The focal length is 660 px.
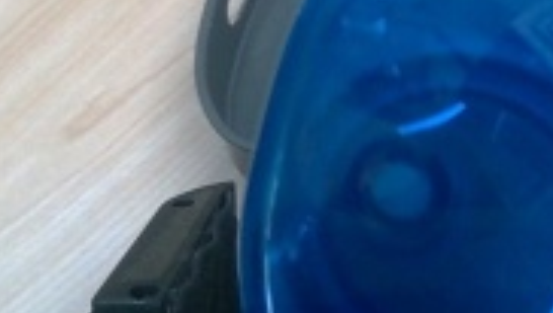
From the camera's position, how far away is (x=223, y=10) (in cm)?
20.9

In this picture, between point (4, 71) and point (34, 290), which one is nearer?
point (34, 290)

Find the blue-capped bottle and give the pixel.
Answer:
(466, 217)

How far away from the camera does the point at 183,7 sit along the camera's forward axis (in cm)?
24.6

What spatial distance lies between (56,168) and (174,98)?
0.05 meters

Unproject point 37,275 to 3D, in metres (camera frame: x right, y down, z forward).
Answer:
(-0.078, 0.039, 0.222)

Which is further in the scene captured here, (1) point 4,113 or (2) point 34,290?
(1) point 4,113

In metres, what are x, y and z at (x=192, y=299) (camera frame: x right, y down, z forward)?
(-0.010, 0.018, 0.083)

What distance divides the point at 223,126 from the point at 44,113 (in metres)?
0.09

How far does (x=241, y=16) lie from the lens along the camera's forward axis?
22.9 centimetres

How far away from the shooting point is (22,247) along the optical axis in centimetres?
22.6

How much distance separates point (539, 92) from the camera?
8.0cm

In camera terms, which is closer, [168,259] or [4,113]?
[168,259]

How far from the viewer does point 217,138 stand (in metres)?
0.23

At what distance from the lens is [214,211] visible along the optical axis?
0.10 m

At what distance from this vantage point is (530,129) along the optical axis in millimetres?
79

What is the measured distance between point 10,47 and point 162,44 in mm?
55

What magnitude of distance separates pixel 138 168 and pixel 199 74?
0.05 meters
